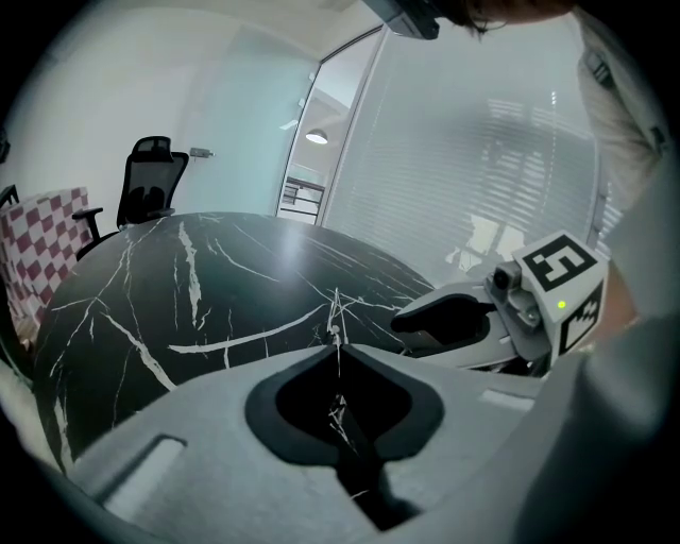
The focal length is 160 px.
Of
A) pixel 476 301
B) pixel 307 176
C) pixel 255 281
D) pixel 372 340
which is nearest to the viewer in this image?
pixel 476 301

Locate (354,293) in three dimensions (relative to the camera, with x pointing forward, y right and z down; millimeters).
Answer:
(270, 23, 42)

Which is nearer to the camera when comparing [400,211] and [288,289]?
[288,289]

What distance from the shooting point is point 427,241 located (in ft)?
1.801

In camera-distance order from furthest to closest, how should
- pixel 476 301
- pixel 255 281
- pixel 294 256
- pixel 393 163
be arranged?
pixel 393 163, pixel 294 256, pixel 255 281, pixel 476 301

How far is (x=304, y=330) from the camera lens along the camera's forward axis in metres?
0.167

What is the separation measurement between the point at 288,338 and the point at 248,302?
7.1cm

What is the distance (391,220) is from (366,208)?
15.5cm

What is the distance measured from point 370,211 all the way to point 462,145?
467 millimetres

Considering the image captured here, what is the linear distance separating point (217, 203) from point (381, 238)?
149.9 cm

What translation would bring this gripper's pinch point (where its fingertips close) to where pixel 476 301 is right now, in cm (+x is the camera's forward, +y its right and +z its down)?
(2.3, 13.0, -2.1)

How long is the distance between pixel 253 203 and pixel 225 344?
1.698 meters

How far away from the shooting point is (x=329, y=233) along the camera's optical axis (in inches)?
24.86

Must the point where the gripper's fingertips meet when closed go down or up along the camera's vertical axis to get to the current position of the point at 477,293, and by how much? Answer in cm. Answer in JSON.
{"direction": "up", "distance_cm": 2.7}

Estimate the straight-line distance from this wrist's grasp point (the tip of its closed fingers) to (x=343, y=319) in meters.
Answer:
0.095

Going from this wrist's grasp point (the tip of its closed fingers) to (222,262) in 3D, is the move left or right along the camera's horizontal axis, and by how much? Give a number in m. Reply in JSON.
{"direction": "left", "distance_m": 0.201}

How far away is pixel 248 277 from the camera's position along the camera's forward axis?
21.9 centimetres

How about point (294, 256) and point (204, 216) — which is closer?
point (294, 256)

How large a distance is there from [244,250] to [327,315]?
0.716ft

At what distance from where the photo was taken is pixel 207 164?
0.994 metres

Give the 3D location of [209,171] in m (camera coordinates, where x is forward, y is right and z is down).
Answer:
(1.036, -1.138, -0.852)

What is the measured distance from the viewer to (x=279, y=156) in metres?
1.365

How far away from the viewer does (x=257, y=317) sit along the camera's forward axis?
0.162 m

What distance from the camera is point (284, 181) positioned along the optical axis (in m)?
1.511

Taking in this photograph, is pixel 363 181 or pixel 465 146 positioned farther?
pixel 363 181

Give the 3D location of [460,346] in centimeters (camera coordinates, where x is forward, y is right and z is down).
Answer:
(10.4, 9.6, 6.3)

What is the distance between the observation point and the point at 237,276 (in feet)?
0.694
